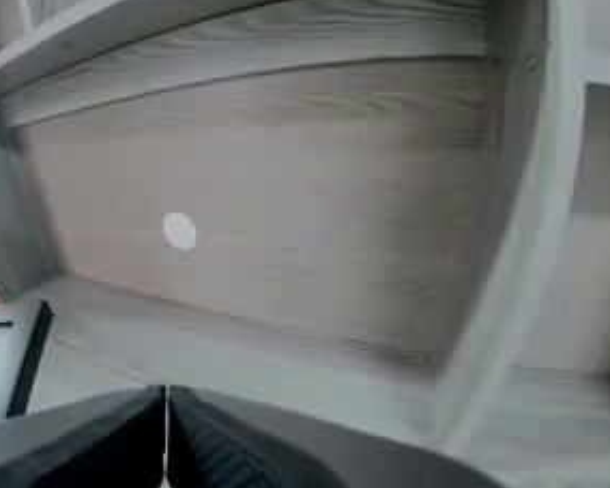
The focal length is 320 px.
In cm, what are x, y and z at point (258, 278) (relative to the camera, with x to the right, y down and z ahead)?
(-5.1, 3.9, 37.0)

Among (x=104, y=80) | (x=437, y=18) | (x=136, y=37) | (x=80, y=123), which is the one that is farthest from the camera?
(x=80, y=123)

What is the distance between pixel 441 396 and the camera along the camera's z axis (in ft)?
0.95

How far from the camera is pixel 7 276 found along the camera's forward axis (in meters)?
0.37

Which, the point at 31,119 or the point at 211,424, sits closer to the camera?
the point at 211,424

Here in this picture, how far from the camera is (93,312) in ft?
1.26

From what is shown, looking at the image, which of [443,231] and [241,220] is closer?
[443,231]

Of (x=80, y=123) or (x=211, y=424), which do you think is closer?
(x=211, y=424)

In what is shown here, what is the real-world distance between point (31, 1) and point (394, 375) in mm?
458

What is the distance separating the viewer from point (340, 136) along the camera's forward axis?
28.1 centimetres

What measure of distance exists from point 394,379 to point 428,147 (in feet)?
0.71

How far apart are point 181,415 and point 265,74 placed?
26.7 cm

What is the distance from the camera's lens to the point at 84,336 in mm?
341

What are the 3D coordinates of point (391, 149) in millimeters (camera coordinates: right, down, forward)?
(74, -76, 278)

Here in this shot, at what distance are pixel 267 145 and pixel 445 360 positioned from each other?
259 millimetres

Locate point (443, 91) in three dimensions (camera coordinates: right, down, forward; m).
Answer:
(0.112, -0.112, 0.249)

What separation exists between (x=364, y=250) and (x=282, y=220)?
83mm

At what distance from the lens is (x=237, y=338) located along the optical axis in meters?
0.37

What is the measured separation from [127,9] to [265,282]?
296mm

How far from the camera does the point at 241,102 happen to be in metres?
0.28

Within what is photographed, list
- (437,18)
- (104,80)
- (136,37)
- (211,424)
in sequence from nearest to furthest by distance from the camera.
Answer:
(211,424)
(437,18)
(136,37)
(104,80)

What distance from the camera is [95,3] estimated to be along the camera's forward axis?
0.443 ft

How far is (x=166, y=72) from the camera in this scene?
26.6 centimetres
